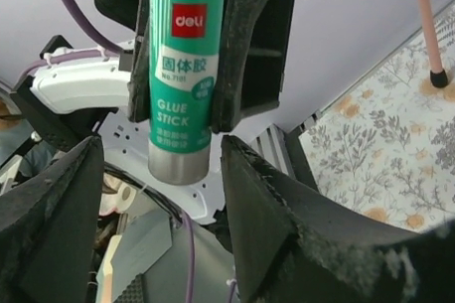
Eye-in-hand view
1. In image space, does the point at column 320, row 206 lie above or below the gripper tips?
The point at column 320, row 206 appears below the gripper tips in the photo.
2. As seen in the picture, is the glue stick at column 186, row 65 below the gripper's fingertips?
No.
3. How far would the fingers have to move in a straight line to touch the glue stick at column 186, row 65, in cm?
About 4.4 centimeters from the glue stick at column 186, row 65.
